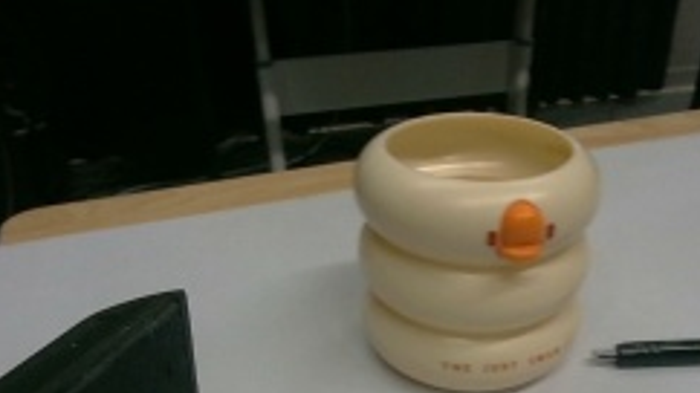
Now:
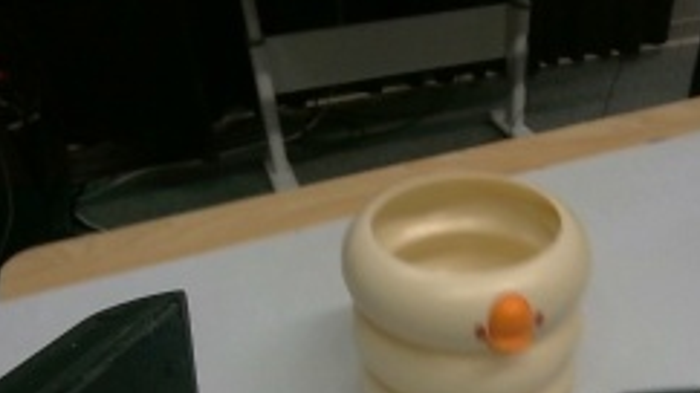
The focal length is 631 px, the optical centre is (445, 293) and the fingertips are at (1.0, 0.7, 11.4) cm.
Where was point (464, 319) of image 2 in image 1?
[476, 225]
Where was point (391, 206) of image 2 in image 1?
[406, 135]
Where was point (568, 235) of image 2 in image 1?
[579, 160]
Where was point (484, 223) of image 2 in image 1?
[495, 165]
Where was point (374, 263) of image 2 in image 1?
[388, 176]
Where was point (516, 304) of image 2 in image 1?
[528, 211]
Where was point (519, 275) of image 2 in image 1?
[531, 185]
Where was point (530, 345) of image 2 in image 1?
[540, 263]
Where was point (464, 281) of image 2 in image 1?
[477, 188]
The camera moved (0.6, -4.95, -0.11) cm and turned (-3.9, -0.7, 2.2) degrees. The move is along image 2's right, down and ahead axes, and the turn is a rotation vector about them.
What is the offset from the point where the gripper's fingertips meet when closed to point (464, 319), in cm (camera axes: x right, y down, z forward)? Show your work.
Match in image 1: (476, 225)
Lens distortion: small
With the camera's turn undone = (476, 225) rotated by (3.9, 0.7, -2.2) degrees = (481, 180)
Shift in y = 180 − 319 = -139 px
Pixels from centre = 180 − 293 = -113 px
Depth = (focal length × move down − pixels from centre × move ahead) ÷ shift = (631 × (-4.95) − (-113) × (-0.11)) ÷ (-139) = (-3123.45 − 12.43) ÷ (-139) = -3135.88 ÷ (-139) = 22.6 cm
Right of the camera = (x − centre x) × depth ÷ focal length = (464 − 445) × 22.6 ÷ 631 = 0.7 cm
Down from the camera = (y − centre y) × depth ÷ focal length = (319 − 293) × 22.6 ÷ 631 = 0.9 cm
From the fingertips = (right, down, depth) − fingertips = (0.7, 0.9, 22.6) − (1.0, 0.7, 11.4) = (-0.3, 0.2, 11.2) cm
If I closed now, would that point be between the fingertips? no
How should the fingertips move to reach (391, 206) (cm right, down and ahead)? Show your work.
Match in image 1: (406, 135)
Lens distortion: small
With the camera's turn undone = (406, 135) rotated by (3.9, 0.7, -2.2) degrees = (406, 90)
Shift in y = 90 − 206 = -116 px
Pixels from centre = 90 − 293 = -203 px
Depth = (focal length × move down − pixels from centre × move ahead) ÷ shift = (631 × (-4.95) − (-203) × (-0.11)) ÷ (-116) = (-3123.45 − 22.33) ÷ (-116) = -3145.78 ÷ (-116) = 27.1 cm
Right of the camera = (x − centre x) × depth ÷ focal length = (391 − 445) × 27.1 ÷ 631 = -2.3 cm
Down from the camera = (y − centre y) × depth ÷ focal length = (206 − 293) × 27.1 ÷ 631 = -3.7 cm
From the fingertips = (right, down, depth) − fingertips = (-2.3, -3.7, 27.1) − (1.0, 0.7, 11.4) = (-3.3, -4.4, 15.7) cm
If I closed now, would that point be between the fingertips? no
